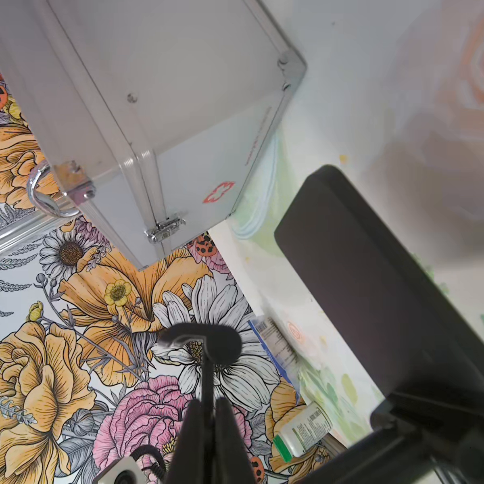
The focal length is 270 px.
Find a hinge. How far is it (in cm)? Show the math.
Location: (167, 227)
Endpoints: (148, 239), (183, 219)
Size in pixels = √((183 - 148)² + (239 - 219)²) = 40 px
Physical size ≈ 3.7 cm
Depth = focal length × physical size / size in pixels = 270 × 3.7 / 40 = 25.0 cm
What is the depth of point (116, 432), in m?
0.599
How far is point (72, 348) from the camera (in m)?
0.611
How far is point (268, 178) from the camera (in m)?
0.270
